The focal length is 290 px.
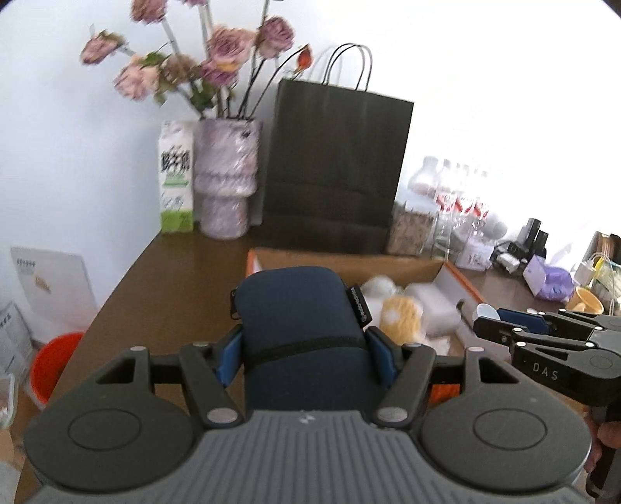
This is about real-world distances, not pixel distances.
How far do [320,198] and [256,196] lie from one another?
0.143m

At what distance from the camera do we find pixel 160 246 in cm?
52.5

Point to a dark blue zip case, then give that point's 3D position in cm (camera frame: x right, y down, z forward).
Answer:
(301, 322), at (-0.3, 2.8, 12.8)

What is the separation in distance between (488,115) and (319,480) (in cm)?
81.8

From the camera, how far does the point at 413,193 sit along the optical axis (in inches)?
25.82

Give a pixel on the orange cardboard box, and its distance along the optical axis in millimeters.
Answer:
(464, 287), 415 millimeters

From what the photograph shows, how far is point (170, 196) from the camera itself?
544 millimetres

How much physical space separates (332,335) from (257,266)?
0.296 metres

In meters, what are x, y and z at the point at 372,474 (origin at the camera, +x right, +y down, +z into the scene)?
(0.011, 0.038, 0.040)

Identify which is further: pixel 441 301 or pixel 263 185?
pixel 263 185

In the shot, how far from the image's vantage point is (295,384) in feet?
0.352

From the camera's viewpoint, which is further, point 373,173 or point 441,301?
point 373,173

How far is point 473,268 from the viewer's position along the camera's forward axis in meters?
0.628

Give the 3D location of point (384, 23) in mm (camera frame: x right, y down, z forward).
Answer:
(169, -524, 469)

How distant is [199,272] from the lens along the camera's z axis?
0.473 m

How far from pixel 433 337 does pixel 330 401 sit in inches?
13.78

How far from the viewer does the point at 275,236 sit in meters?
0.586

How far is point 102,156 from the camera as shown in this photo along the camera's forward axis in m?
0.573

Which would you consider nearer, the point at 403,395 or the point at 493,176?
the point at 403,395
